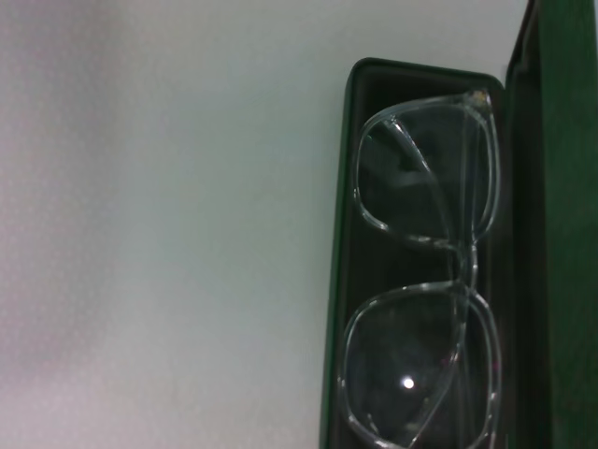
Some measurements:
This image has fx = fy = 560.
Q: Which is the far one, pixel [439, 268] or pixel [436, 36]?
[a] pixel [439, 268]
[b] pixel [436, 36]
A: b
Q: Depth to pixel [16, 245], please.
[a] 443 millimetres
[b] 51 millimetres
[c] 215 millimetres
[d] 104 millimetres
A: c
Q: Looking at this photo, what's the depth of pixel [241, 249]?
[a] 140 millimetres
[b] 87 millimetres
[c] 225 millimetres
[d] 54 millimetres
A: c
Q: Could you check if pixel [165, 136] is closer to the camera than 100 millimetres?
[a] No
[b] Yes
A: a
